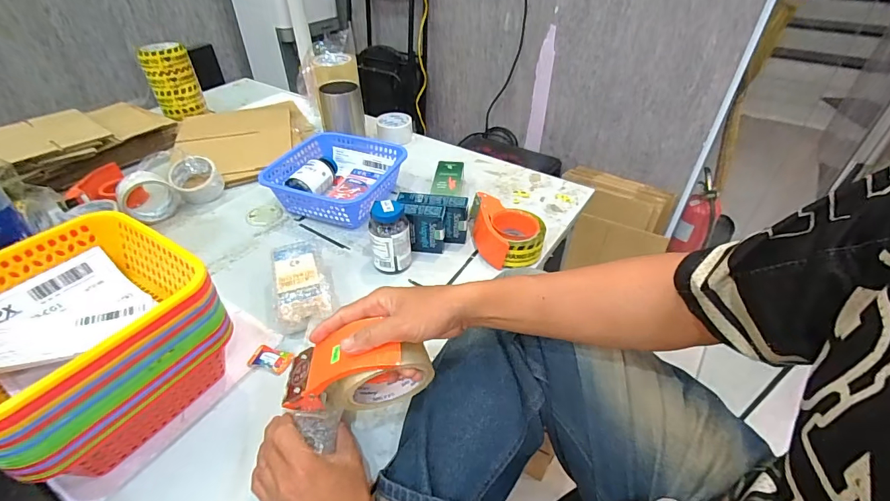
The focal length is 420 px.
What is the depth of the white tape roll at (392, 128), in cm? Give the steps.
Opposite edges: (376, 128), (413, 128)
Actual size: about 9.1 cm
Size in pixels = 413 - 376 = 37 px
Depth = focal length * actual size / size in pixels = 420 * 9.1 / 37 = 103.3 cm
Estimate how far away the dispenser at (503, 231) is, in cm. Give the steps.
Opposite edges: (498, 199), (498, 270)
Actual size: about 12.3 cm
Size in pixels = 270 - 199 = 71 px
Depth = focal length * actual size / size in pixels = 420 * 12.3 / 71 = 72.8 cm
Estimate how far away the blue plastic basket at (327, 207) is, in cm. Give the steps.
Opposite edges: (258, 179), (397, 179)
Actual size: about 27.7 cm
Size in pixels = 397 - 258 = 139 px
Depth = focal length * actual size / size in pixels = 420 * 27.7 / 139 = 83.7 cm
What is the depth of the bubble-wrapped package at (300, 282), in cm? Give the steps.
Opposite edges: (303, 241), (303, 330)
Actual size: about 13.3 cm
Size in pixels = 330 - 241 = 89 px
Depth = focal length * actual size / size in pixels = 420 * 13.3 / 89 = 62.8 cm
